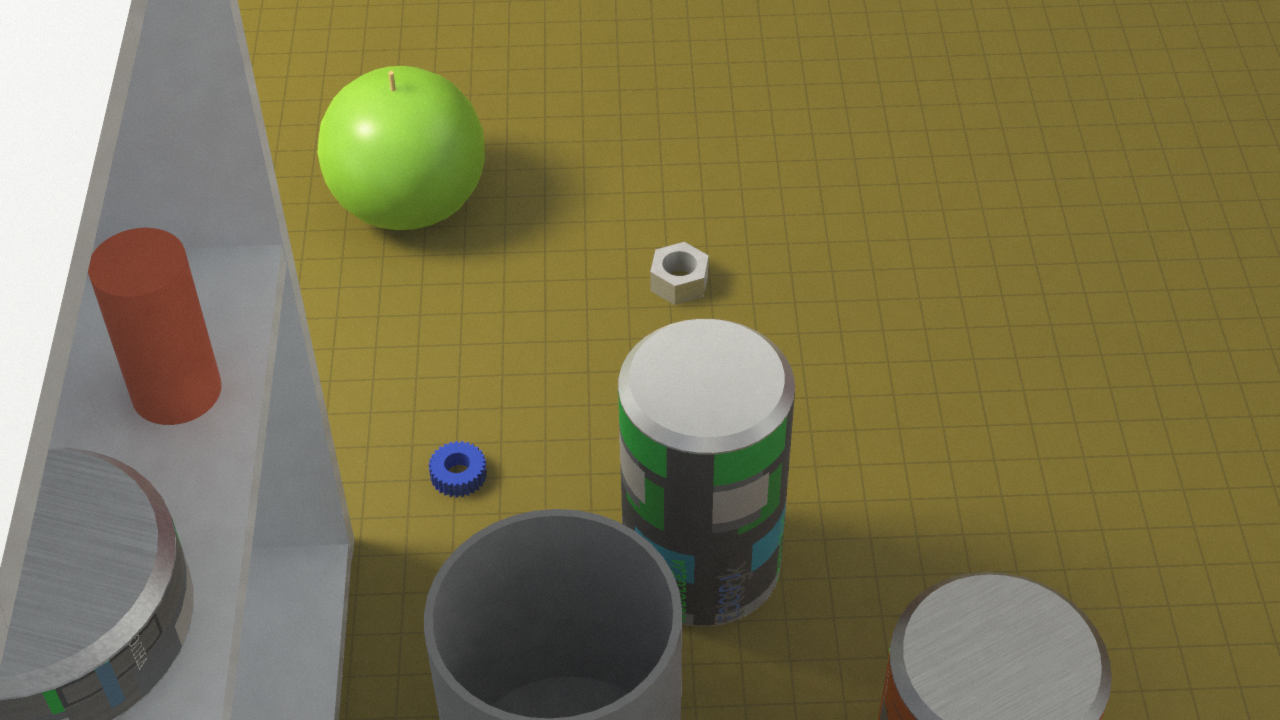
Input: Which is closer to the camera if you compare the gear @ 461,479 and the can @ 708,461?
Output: the can
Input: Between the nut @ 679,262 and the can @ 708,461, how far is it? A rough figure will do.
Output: about 23cm
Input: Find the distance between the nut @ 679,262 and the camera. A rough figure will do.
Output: about 89cm
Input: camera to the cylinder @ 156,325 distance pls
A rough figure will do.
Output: about 55cm
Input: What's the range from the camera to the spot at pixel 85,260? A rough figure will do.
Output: about 40cm
